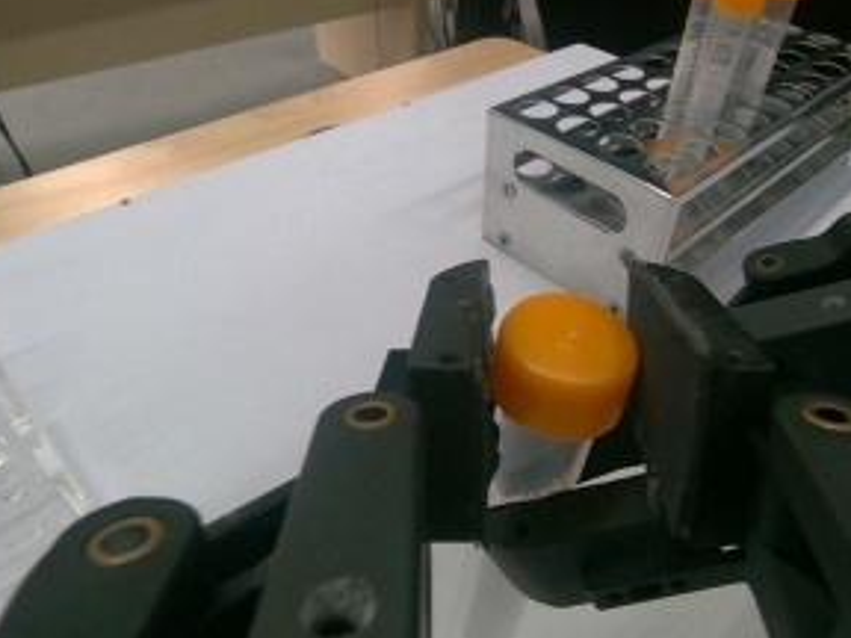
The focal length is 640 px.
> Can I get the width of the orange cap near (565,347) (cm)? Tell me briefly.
Just about 2.1 cm.
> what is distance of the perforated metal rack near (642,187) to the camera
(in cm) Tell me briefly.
I'd estimate 25.4 cm.
